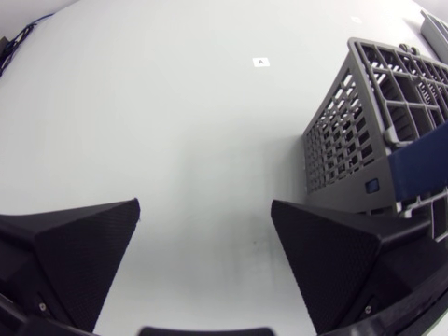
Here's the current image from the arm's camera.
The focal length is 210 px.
Find the depth of the point at column 350, row 294.
A) 75 mm B) 47 mm C) 119 mm
B)
The point at column 213, row 266 or the point at column 158, row 112, which one's closer?
A) the point at column 213, row 266 B) the point at column 158, row 112
A)
What's the range from the camera to the point at column 259, row 293?
A) 86 mm B) 160 mm C) 297 mm
B)
Which of these two is further from the camera: the point at column 198, row 76, the point at column 185, row 284?
A) the point at column 185, row 284 B) the point at column 198, row 76
B)
Guess how far the point at column 198, row 154 is from the lens.
A) 193 mm B) 285 mm
A)
